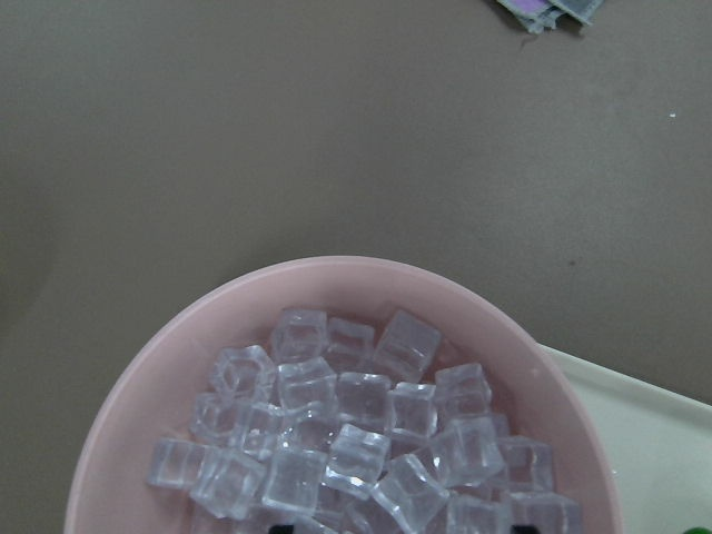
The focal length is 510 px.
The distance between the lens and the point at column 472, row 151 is 0.331 meters.
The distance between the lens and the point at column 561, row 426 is 0.198 meters.
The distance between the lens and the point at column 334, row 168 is 0.335 meters.
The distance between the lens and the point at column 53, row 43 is 0.383 meters.
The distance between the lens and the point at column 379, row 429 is 0.230 meters.
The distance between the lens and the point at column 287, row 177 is 0.336 meters.
